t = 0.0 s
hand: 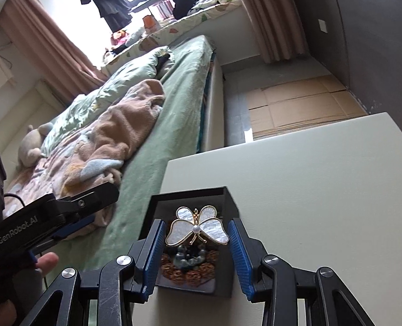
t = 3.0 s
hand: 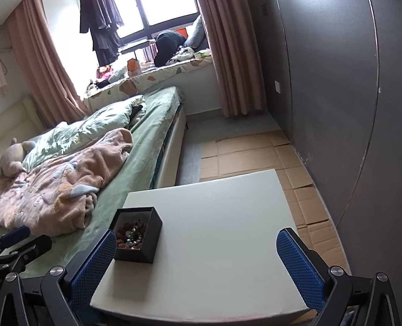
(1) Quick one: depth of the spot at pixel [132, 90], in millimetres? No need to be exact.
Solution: 1749 mm.
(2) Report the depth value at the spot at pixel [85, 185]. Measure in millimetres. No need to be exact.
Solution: 546 mm.
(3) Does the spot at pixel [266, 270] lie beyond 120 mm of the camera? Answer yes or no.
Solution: Yes.
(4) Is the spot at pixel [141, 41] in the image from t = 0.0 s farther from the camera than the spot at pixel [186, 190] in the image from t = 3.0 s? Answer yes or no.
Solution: Yes.
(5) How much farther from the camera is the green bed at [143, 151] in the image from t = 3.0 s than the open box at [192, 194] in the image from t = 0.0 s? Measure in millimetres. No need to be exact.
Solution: 558 mm.
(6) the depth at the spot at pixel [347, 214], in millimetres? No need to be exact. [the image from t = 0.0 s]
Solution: 167 mm.
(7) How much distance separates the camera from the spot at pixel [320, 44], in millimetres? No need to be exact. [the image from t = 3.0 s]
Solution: 543 mm.
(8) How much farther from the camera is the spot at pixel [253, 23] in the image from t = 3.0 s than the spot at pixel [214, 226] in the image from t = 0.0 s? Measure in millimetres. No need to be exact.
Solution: 1207 mm.
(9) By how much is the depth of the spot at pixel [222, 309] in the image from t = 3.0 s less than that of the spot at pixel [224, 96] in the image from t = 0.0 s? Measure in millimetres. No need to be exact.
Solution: 1112 mm.
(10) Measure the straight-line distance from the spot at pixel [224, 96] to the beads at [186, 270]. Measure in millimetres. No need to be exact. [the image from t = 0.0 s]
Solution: 1338 mm.
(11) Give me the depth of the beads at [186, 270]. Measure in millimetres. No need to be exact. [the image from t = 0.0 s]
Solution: 182 mm.
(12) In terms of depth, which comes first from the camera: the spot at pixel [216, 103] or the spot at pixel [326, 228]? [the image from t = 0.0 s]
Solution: The spot at pixel [326, 228].
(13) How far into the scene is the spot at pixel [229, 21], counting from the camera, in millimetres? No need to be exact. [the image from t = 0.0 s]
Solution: 1230 mm.
